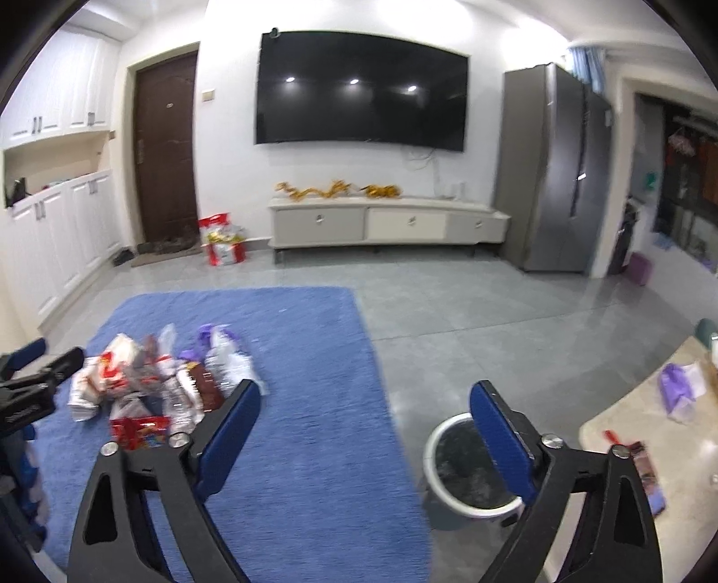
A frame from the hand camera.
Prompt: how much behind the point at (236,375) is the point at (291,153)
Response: 1.37 metres

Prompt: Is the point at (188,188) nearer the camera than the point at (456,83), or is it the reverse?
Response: the point at (456,83)

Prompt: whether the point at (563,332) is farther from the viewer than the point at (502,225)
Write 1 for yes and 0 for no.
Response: 0

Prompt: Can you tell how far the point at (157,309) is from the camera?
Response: 0.47 metres

